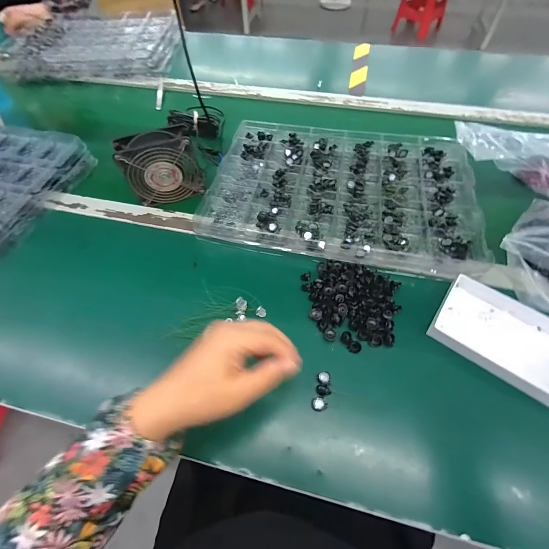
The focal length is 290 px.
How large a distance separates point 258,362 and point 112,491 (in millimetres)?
143

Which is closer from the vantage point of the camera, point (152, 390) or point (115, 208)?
point (152, 390)

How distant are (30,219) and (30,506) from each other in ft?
1.500

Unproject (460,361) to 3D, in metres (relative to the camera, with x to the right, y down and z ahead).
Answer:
(0.251, 0.117, 0.393)

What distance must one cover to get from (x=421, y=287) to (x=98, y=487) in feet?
1.411

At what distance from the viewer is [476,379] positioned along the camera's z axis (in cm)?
39.3

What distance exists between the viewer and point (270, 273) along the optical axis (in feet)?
1.520

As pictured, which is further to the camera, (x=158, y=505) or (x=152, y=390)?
(x=158, y=505)

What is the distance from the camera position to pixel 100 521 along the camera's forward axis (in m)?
0.234

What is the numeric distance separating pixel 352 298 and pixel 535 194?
43.5cm

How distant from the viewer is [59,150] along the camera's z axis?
1.882ft

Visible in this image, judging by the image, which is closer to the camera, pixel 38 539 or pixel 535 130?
pixel 38 539

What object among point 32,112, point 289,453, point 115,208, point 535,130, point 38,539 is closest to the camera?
point 38,539

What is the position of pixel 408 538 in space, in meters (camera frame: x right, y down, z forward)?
(0.169, 0.334, 0.369)

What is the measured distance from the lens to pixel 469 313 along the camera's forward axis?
15.92 inches

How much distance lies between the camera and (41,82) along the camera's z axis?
0.845 m

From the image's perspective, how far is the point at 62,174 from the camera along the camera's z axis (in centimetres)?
55.0

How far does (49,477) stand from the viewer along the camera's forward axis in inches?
8.82

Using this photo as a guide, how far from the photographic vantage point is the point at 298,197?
511mm

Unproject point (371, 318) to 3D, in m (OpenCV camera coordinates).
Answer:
(0.132, 0.060, 0.396)

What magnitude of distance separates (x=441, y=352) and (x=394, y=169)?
332mm

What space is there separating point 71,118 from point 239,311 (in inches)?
41.22

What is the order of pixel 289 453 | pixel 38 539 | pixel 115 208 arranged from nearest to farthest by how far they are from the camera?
pixel 38 539, pixel 289 453, pixel 115 208
